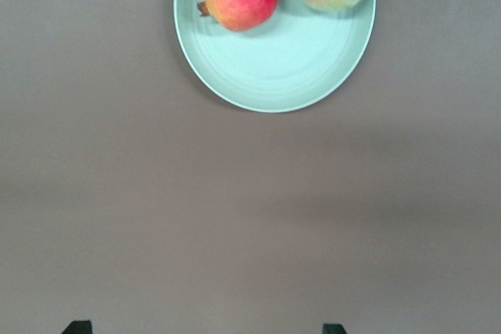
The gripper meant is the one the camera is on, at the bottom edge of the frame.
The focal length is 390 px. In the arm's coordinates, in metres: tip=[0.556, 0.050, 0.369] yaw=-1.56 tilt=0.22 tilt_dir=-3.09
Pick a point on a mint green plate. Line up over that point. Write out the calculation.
Mint green plate: pixel (277, 67)
Where the gripper would land: (222, 143)
Error right in the picture ≈ 0.069 m
Error up in the picture ≈ 0.095 m
Picture right, in the arm's axes = (cos(yaw), sin(yaw)) = (cos(-1.56), sin(-1.56)) = (0.011, -1.000)
Picture up, in the arm's axes = (-sin(yaw), cos(yaw)) = (1.000, 0.011)
Move = error right × picture right + error up × picture up = 0.069 × (0.011, -1.000) + 0.095 × (1.000, 0.011) = (0.096, -0.068) m
Target = tip + move = (0.556, 0.050) + (0.096, -0.068) = (0.652, -0.018) m
Length of the move = √(0.096² + (-0.068)²) = 0.118 m
Lined up already (within 0.02 m)? 0.118 ≥ 0.02, so no
